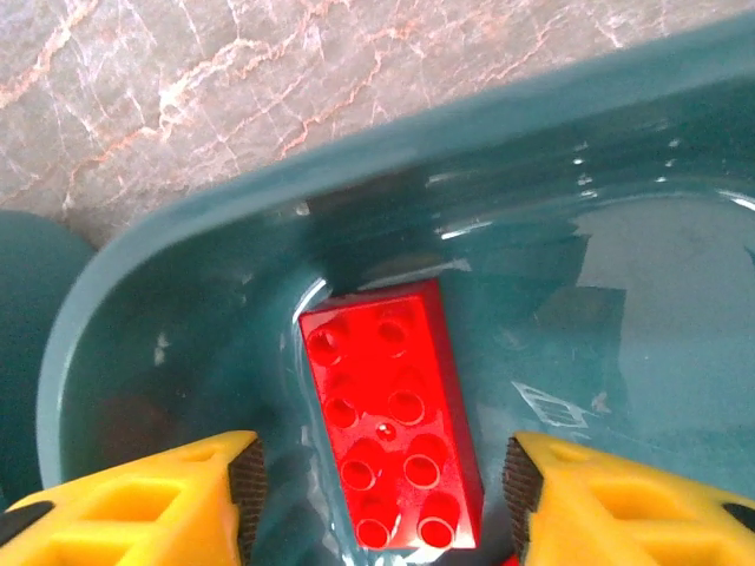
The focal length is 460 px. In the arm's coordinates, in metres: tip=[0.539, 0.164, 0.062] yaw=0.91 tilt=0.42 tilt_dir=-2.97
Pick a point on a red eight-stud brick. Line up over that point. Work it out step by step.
Red eight-stud brick: pixel (383, 390)
Going straight down, the gripper lands at: (403, 421)
Gap right in the picture ~ -0.004 m
Gap up in the picture ~ 0.007 m
Picture right, in the arm's axes = (cos(yaw), sin(yaw)) = (cos(0.91), sin(0.91)) = (0.614, 0.790)
Picture up, in the arm's axes = (-sin(yaw), cos(yaw)) = (-0.790, 0.614)
Move = gap right * picture right + gap up * picture up = -0.004 * (0.614, 0.790) + 0.007 * (-0.790, 0.614) = (-0.008, 0.001) m
Goal = tip + move = (0.539, 0.164) + (-0.008, 0.001) = (0.531, 0.165) m
Distance to move = sqrt((-0.008)**2 + 0.001**2) = 0.008 m
Already lined up (within 0.02 m)? 0.008 < 0.02, so yes
